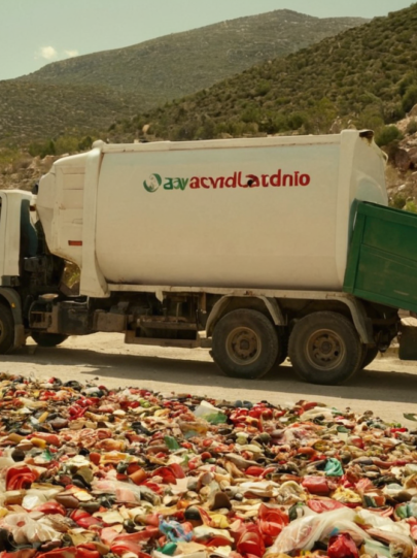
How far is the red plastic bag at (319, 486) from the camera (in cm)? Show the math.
Opposite edges: (301, 483), (334, 487)
Physical size ≈ 21.9 cm
Size in the image = sqrt((334 - 301)^2 + (487 - 483)^2) = 33 px
Focal length ≈ 810 px
Depth = focal length * physical size / size in the image = 810 * 21.9 / 33 = 537.5 cm
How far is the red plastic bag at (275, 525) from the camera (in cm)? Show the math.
Opposite edges: (267, 505), (267, 546)
Physical size ≈ 23.3 cm
Size in the image = 546 - 505 = 41 px
Depth = focal length * physical size / size in the image = 810 * 23.3 / 41 = 460.3 cm
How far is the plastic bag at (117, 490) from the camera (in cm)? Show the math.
Opposite edges: (91, 484), (140, 497)
Physical size ≈ 32.6 cm
Size in the image = sqrt((140 - 91)^2 + (497 - 484)^2) = 51 px
Depth = focal length * physical size / size in the image = 810 * 32.6 / 51 = 517.8 cm
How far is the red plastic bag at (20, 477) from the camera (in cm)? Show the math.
Opposite edges: (5, 476), (38, 476)
Physical size ≈ 21.6 cm
Size in the image = 38 - 5 = 33 px
Depth = focal length * physical size / size in the image = 810 * 21.6 / 33 = 530.2 cm
